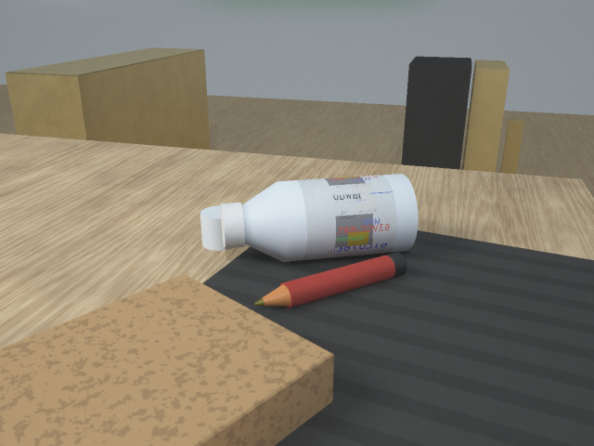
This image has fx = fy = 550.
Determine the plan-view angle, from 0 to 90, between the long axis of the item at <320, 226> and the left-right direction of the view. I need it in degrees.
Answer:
12°.
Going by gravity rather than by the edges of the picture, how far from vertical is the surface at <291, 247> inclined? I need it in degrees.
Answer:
17°.
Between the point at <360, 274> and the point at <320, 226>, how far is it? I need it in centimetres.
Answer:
4.1 cm.
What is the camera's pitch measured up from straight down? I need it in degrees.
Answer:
68°.
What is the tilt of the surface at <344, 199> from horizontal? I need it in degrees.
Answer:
43°.
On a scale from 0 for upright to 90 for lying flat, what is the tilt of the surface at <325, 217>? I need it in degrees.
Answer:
23°.
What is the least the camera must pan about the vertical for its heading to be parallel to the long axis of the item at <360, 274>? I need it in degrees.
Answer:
60°.
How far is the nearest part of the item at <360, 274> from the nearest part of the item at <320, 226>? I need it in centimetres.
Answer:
0.9 cm.
